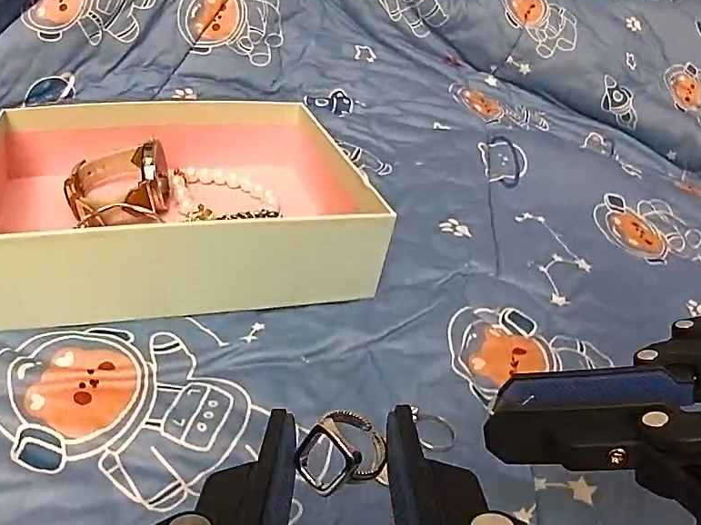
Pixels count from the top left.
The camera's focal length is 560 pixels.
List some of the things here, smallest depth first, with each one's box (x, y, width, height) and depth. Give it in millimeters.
wristwatch: [64, 138, 108, 90], 293 mm
white pearl bracelet: [170, 166, 109, 54], 333 mm

